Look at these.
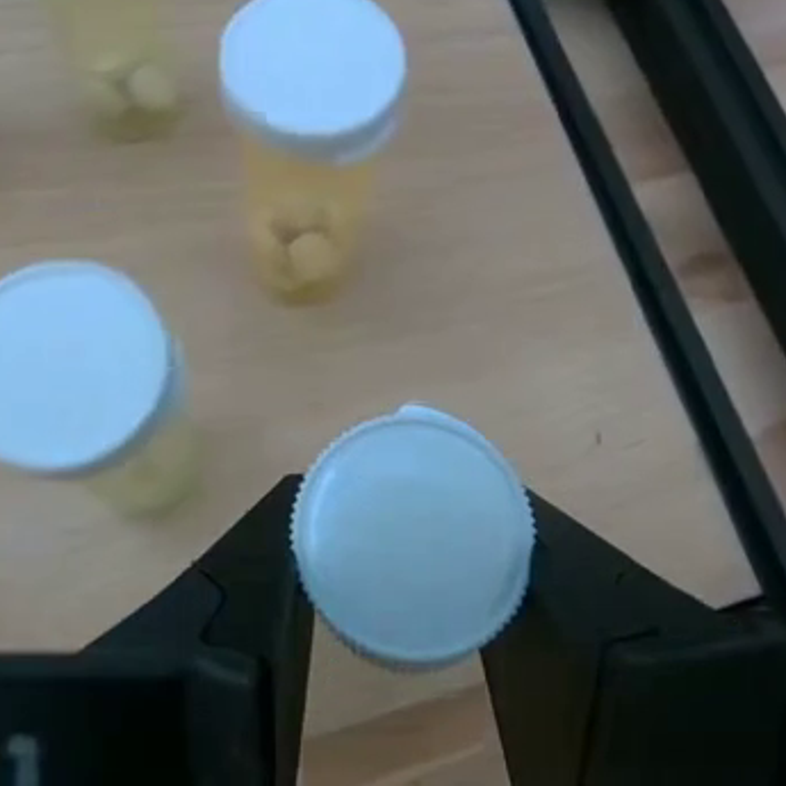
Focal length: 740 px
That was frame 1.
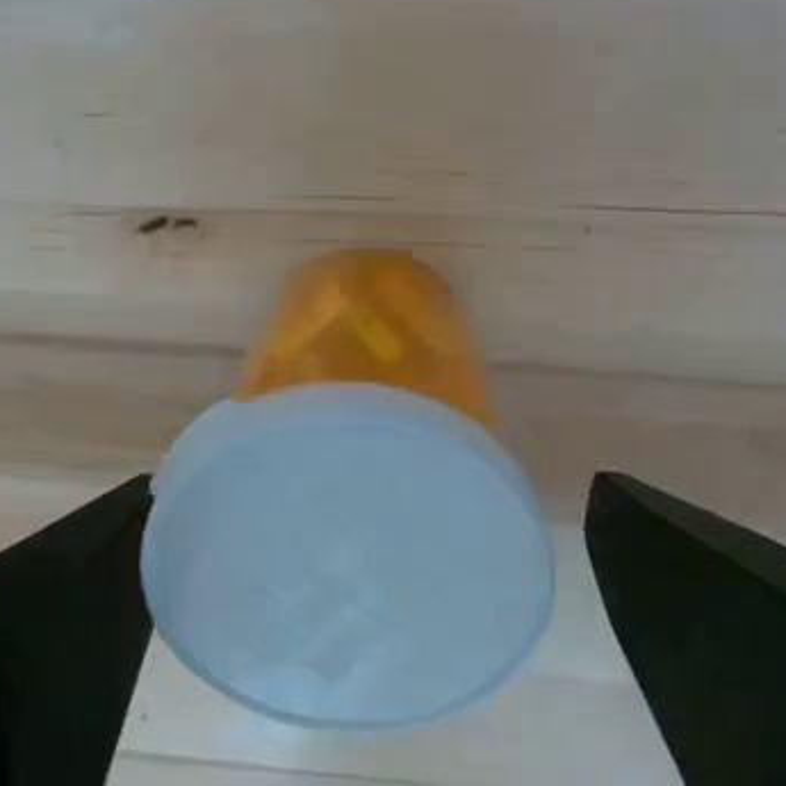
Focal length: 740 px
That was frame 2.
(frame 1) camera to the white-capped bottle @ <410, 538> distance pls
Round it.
Approx. 8 cm
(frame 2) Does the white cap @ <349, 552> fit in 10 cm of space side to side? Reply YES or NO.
YES
